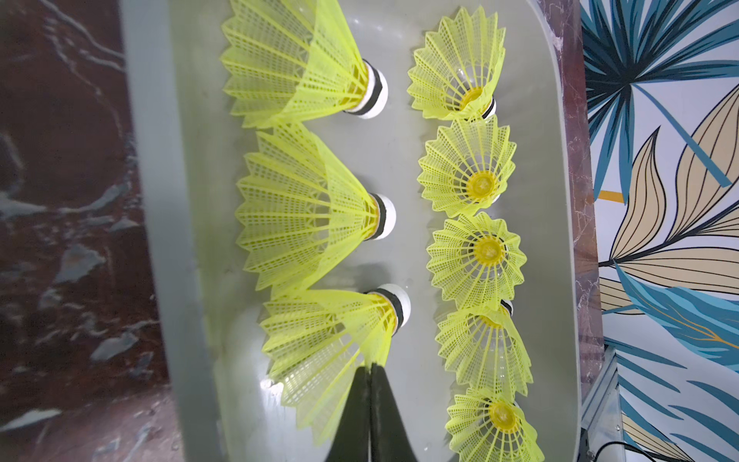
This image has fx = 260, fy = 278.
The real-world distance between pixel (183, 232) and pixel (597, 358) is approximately 63.3 centimeters.
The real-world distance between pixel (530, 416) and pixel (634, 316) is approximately 43.3 centimeters.
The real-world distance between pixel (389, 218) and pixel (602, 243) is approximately 56.8 centimeters.
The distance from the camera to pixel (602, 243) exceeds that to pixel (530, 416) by 26.8 centimeters.
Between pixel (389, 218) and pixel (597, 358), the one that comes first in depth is pixel (389, 218).
